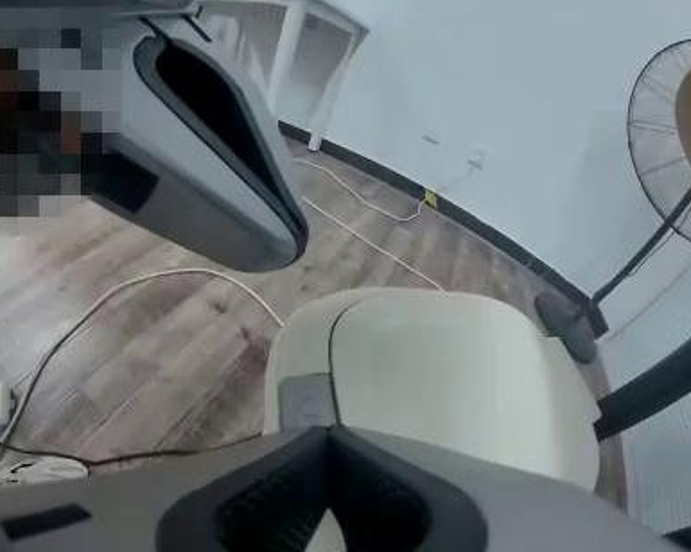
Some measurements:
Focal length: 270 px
1. How far off is the point at (79, 334) from whoever took this picture?
a) 679 mm
b) 291 mm
c) 190 mm
d) 444 mm
d) 444 mm
2. Depth estimate for the point at (569, 271), please.
a) 1394 mm
b) 2060 mm
a) 1394 mm
3. Is the separation between the point at (483, 133) and the camera under 900 mm?
a) Yes
b) No
b) No
